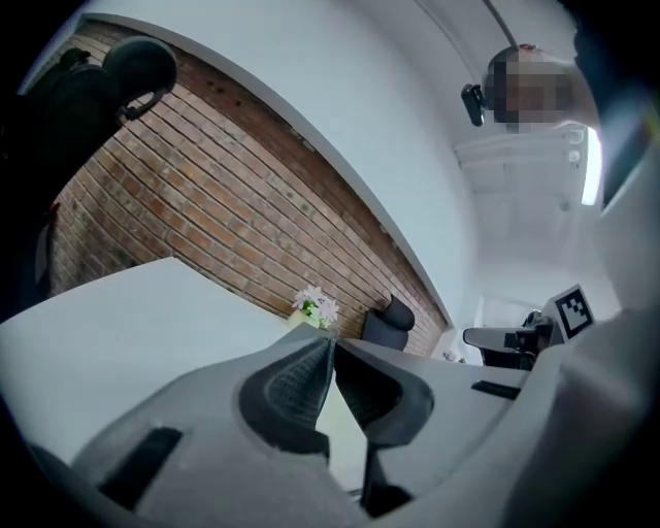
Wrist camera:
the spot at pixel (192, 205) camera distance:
441 mm
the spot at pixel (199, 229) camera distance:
469 mm
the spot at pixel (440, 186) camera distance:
1017 mm
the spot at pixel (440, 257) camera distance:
1140 mm
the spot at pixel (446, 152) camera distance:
1047 mm
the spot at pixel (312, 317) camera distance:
536 mm
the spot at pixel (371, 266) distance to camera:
923 mm
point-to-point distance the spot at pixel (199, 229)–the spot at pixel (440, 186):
1561 mm
